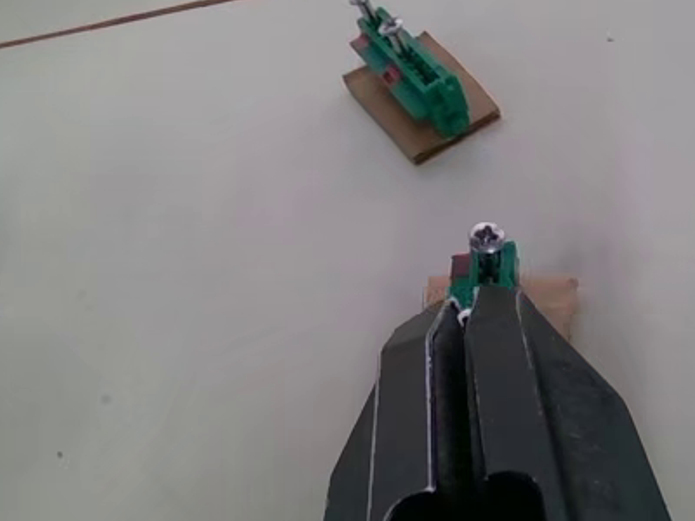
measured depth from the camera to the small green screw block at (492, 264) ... 10.5 centimeters
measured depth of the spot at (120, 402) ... 13.7 centimeters
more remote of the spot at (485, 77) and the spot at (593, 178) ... the spot at (485, 77)
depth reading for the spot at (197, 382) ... 13.2 centimeters
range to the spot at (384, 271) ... 13.6 centimeters
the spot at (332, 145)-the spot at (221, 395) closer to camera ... the spot at (221, 395)
